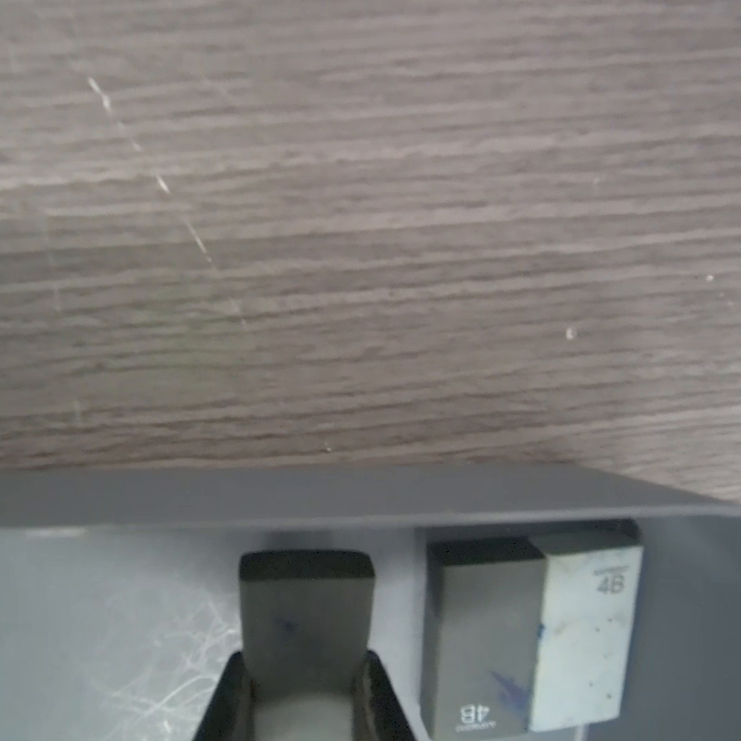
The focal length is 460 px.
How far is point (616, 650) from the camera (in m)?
0.111
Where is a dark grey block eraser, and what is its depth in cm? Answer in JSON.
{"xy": [483, 574], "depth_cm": 10.4}
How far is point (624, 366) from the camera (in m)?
0.106
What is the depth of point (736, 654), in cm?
9.5
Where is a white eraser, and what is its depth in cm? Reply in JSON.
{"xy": [592, 560], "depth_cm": 10.6}
